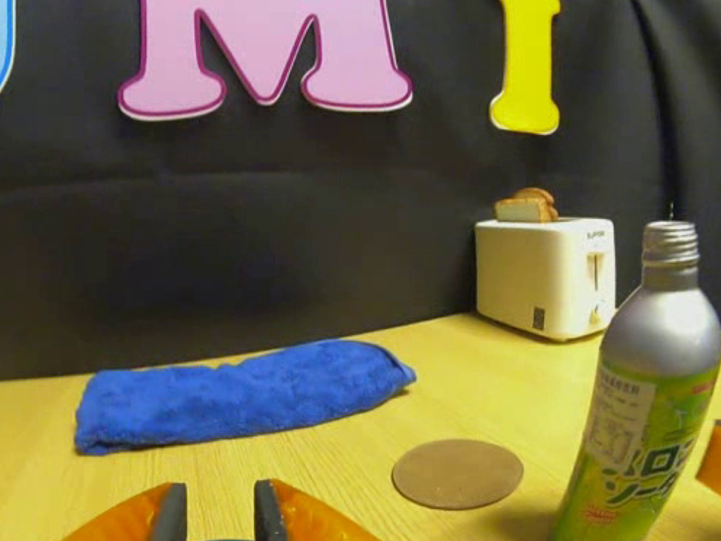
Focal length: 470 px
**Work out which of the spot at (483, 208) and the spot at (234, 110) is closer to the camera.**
The closer one is the spot at (234, 110).

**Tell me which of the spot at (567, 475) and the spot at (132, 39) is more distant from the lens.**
The spot at (132, 39) is the farther one.

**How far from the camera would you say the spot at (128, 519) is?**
3.8 in, roughly.

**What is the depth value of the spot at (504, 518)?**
I'd estimate 10.1 in.

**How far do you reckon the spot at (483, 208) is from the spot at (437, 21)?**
12.6 in

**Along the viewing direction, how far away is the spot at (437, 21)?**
Somewhere near 23.0 in.

